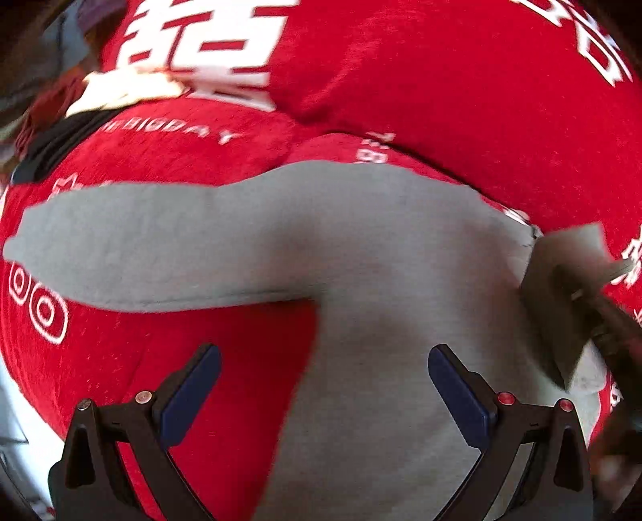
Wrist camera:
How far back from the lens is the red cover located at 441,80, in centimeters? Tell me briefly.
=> 18.6 cm.
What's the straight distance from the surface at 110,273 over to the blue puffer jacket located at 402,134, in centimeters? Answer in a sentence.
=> I don't see the blue puffer jacket anywhere in the frame.
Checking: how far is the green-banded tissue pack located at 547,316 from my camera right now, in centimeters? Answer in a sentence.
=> The camera can't see the green-banded tissue pack from here.
